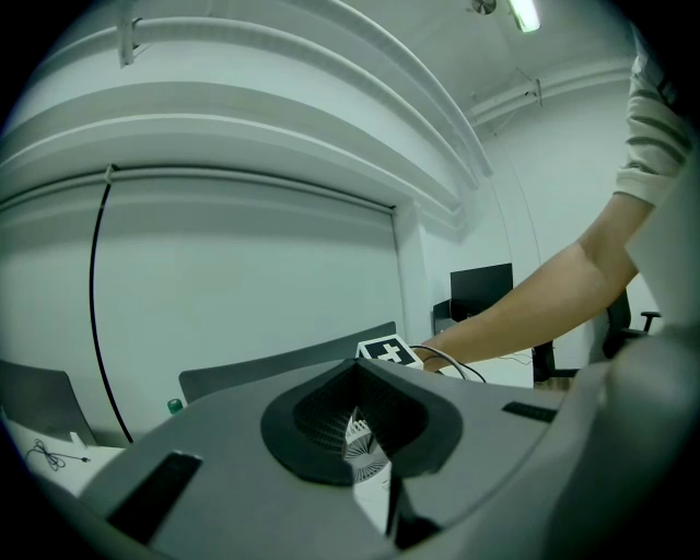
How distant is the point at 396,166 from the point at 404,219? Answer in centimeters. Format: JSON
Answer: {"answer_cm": 39.0}
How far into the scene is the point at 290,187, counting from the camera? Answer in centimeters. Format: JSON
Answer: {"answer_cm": 77.7}
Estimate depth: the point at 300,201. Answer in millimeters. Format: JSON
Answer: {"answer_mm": 812}
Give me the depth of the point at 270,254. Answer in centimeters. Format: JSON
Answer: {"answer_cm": 70.1}
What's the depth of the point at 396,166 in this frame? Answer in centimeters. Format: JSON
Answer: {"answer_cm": 102.8}
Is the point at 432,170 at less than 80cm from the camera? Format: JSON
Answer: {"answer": false}
